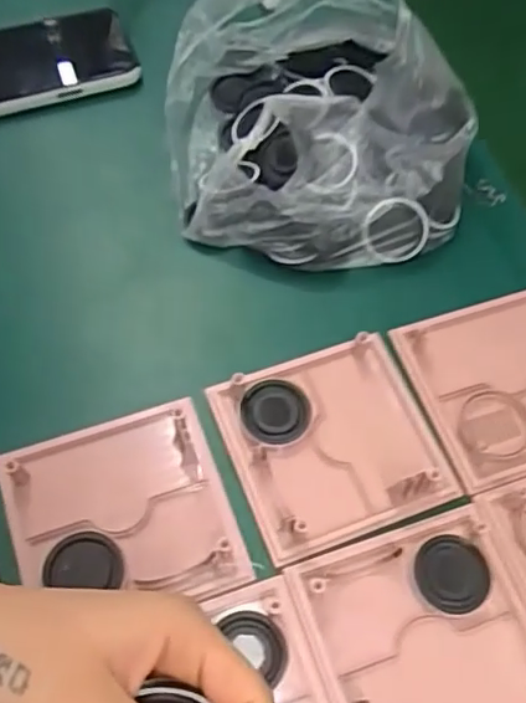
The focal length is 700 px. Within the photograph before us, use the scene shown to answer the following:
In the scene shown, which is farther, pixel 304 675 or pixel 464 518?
pixel 464 518

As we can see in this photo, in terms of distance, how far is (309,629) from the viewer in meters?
0.328

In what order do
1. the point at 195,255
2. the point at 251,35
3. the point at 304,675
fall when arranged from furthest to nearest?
the point at 251,35 > the point at 195,255 > the point at 304,675

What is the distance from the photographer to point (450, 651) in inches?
12.79

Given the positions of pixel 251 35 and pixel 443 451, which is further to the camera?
pixel 251 35

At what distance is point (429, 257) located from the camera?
0.457 metres

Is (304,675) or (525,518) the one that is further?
(525,518)

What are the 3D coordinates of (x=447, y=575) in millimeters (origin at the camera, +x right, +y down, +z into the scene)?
(92, 112, 340)

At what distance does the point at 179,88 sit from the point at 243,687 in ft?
1.319

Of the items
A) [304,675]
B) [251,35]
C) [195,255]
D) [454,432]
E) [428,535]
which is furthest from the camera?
[251,35]

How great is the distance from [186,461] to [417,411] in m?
0.132

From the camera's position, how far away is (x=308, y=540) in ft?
1.154

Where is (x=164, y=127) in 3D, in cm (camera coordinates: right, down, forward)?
(-6.6, -14.9, 49.3)

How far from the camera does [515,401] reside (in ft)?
1.297

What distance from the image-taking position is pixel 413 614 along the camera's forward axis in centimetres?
33.4

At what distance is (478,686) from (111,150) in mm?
400

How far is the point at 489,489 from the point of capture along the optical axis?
1.209 ft

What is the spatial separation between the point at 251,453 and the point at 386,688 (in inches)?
5.26

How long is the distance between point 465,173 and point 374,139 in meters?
0.069

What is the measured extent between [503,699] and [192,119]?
0.412 meters

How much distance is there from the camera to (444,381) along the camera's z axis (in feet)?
1.319

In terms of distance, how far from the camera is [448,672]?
0.321m

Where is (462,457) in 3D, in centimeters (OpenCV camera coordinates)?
(10.9, 5.9, 37.7)
